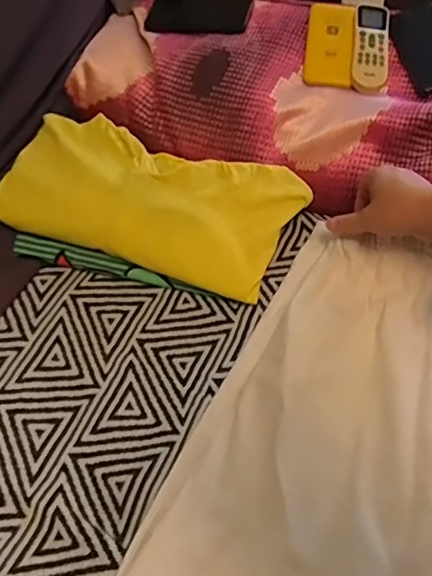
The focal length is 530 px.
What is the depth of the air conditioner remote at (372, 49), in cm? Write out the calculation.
Edges: (374, 6), (367, 94)
Real size ≈ 12.4 cm
Size in the image = √((374 − 367)² + (94 − 6)²) = 88 px
Depth = focal length × real size / size in the image = 530 × 12.4 / 88 = 74.7 cm
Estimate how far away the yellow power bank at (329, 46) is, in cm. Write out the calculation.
Edges: (331, 4), (326, 86)
Real size ≈ 11.8 cm
Size in the image = √((331 − 326)² + (86 − 4)²) = 82 px
Depth = focal length × real size / size in the image = 530 × 11.8 / 82 = 76.3 cm
